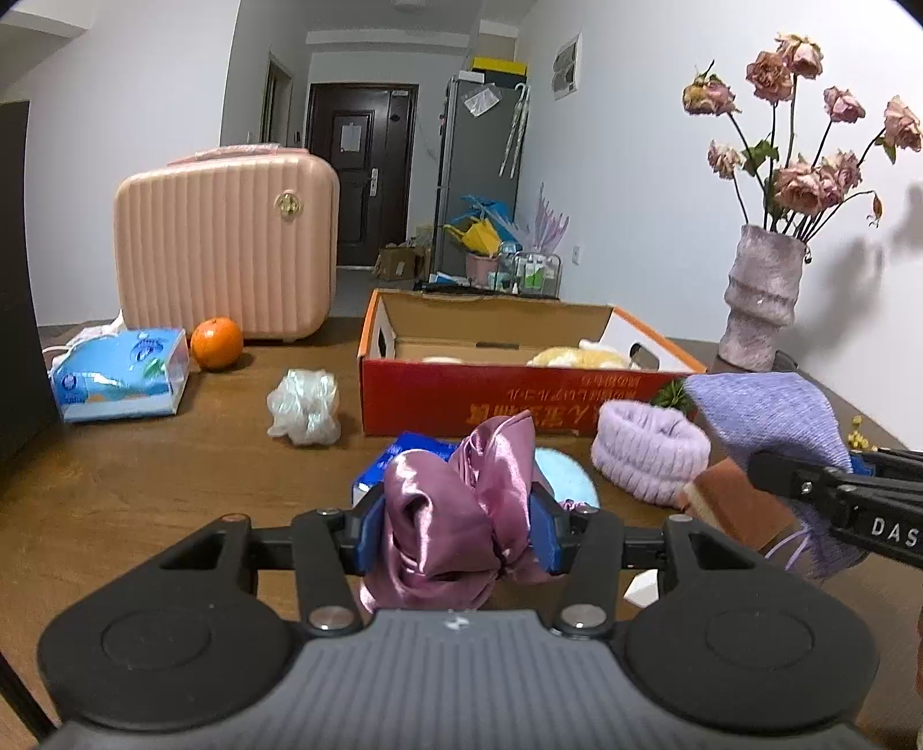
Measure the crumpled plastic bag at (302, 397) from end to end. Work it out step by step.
Real size ~ 6.1 cm
Opposite edges: (302, 369), (304, 446)
Size in pixels = sqrt((304 - 302)**2 + (446 - 369)**2) = 77 px
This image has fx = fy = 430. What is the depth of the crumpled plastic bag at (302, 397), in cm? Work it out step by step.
Distance from the camera = focal length * real size / size in pixels = 430 * 6.1 / 77 = 34.1 cm
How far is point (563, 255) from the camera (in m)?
2.059
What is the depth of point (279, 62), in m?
2.629
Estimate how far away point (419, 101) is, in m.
3.889
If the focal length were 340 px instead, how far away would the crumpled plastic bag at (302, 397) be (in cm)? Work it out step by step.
Distance from the camera = focal length * real size / size in pixels = 340 * 6.1 / 77 = 26.9 cm
